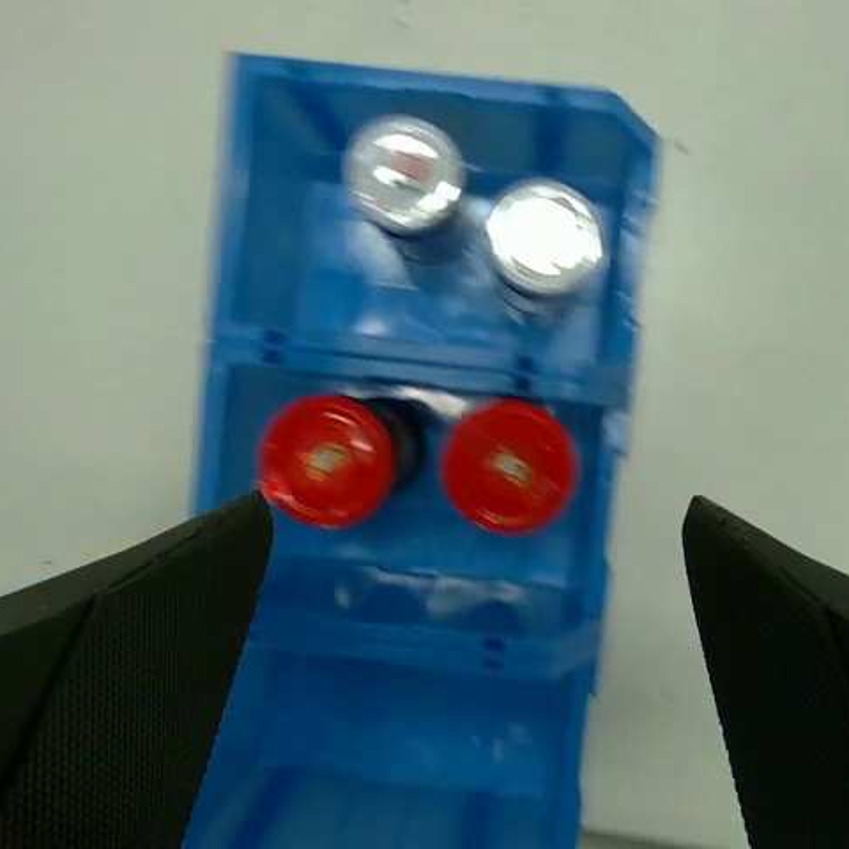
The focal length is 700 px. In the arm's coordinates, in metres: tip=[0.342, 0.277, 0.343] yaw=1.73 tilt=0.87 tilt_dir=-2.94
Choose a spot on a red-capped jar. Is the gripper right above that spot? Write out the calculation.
Red-capped jar: pixel (510, 464)
Where the gripper would land: (510, 462)
Error right in the image ~ 0.000 m
Error up in the image ~ -0.001 m
Image right, in the arm's axes = (cos(yaw), sin(yaw)) = (cos(1.73), sin(1.73)) = (-0.159, 0.987)
Image up, in the arm's axes = (-sin(yaw), cos(yaw)) = (-0.987, -0.159)
Move = error right * image right + error up * image up = 0.000 * (-0.159, 0.987) + (-0.001) * (-0.987, -0.159) = (0.001, 0.000) m
New position = tip + move = (0.342, 0.277) + (0.001, 0.000) = (0.343, 0.277) m
Length of the move = sqrt(0.001**2 + 0.000**2) = 0.001 m
Lined up (within 0.02 m)? 0.001 < 0.02, so yes
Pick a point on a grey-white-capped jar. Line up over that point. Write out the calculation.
Grey-white-capped jar: pixel (542, 229)
Where the gripper would land: (510, 462)
Error right in the image ~ 0.014 m
Error up in the image ~ 0.125 m
Image right, in the arm's axes = (cos(yaw), sin(yaw)) = (cos(1.73), sin(1.73)) = (-0.159, 0.987)
Image up, in the arm's axes = (-sin(yaw), cos(yaw)) = (-0.987, -0.159)
Move = error right * image right + error up * image up = 0.014 * (-0.159, 0.987) + 0.125 * (-0.987, -0.159) = (-0.126, -0.006) m
New position = tip + move = (0.342, 0.277) + (-0.126, -0.006) = (0.216, 0.271) m
Length of the move = sqrt((-0.126)**2 + (-0.006)**2) = 0.126 m
Lined up to begin with (within 0.02 m)? 0.126 >= 0.02, so no
